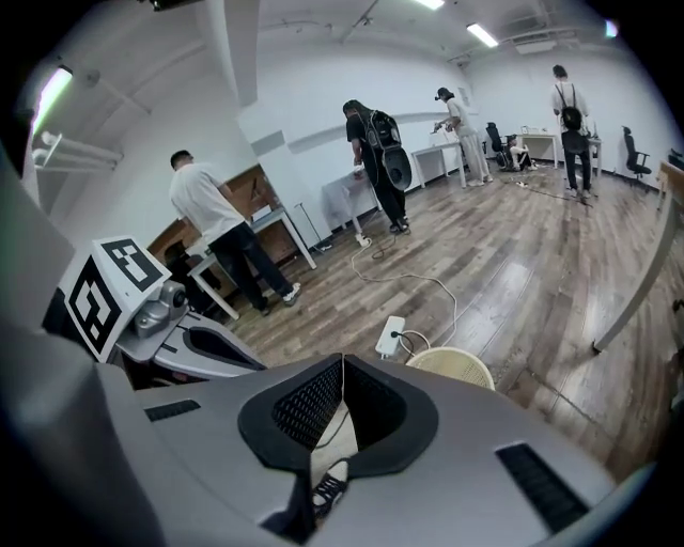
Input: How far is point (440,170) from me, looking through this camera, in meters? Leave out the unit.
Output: 2.836
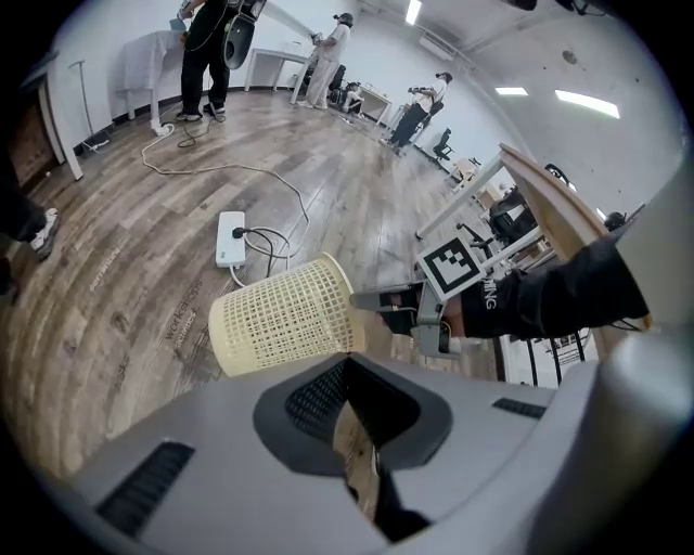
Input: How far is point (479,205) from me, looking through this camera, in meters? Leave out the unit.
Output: 3.696
